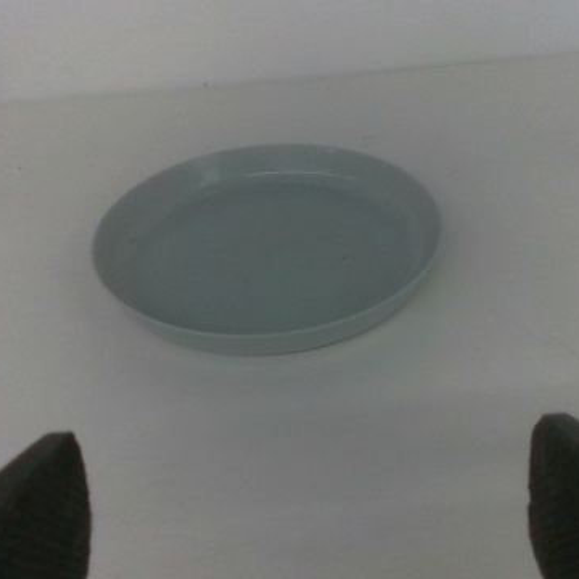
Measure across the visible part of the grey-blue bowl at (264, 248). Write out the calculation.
Actual span ≈ 18.1 cm
Edges: (94, 250), (435, 250)
Apparent span = 435 - 94 = 341 px
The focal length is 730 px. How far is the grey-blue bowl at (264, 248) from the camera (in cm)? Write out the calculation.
Depth = focal length * actual span / apparent span = 730 * 18.1 / 341 = 38.7 cm
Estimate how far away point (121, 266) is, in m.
0.40
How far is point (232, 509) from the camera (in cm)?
26.8
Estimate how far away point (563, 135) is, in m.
0.50
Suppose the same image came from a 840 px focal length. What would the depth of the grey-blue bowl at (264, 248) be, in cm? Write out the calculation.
Depth = focal length * actual span / apparent span = 840 * 18.1 / 341 = 44.6 cm
